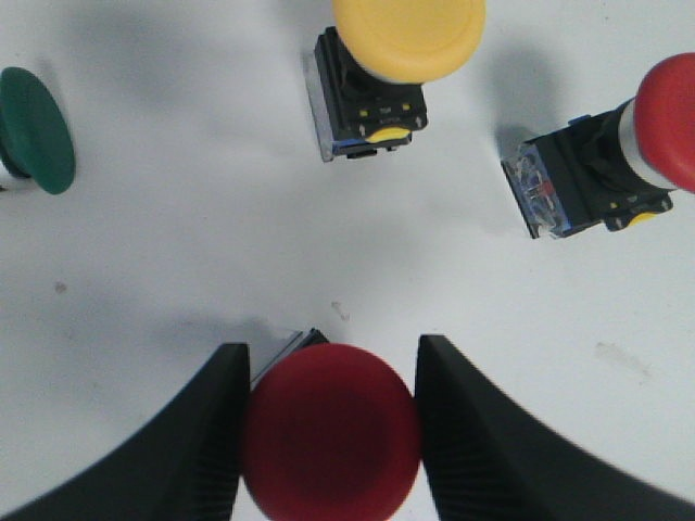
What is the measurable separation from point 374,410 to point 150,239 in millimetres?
123

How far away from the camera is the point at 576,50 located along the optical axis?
0.24 m

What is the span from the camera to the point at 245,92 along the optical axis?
0.688 ft

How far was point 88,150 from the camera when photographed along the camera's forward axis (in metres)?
0.20

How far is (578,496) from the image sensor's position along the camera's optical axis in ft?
0.21

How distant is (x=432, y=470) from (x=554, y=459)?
0.04 metres

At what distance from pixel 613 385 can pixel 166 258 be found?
182 mm

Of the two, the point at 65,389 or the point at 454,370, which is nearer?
the point at 454,370

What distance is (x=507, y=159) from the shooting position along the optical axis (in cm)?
20.8

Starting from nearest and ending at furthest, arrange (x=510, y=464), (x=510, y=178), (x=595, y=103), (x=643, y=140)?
(x=510, y=464)
(x=643, y=140)
(x=510, y=178)
(x=595, y=103)

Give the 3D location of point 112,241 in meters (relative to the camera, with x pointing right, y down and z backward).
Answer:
(-0.085, 0.002, -0.193)

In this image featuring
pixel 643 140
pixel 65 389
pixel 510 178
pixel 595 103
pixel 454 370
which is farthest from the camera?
pixel 595 103

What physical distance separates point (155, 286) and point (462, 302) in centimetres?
11.6

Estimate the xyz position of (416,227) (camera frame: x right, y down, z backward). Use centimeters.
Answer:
(2.8, -0.4, -21.2)

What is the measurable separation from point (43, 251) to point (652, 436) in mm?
243

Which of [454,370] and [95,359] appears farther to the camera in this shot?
[95,359]

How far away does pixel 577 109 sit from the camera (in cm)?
23.2

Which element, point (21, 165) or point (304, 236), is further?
point (304, 236)

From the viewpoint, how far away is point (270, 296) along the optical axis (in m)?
0.20

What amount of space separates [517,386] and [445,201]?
0.08 metres

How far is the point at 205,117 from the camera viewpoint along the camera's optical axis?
0.674 ft

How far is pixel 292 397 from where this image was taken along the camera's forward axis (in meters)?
0.10

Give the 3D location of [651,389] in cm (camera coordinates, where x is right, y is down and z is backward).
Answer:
(12.3, 6.2, -21.8)
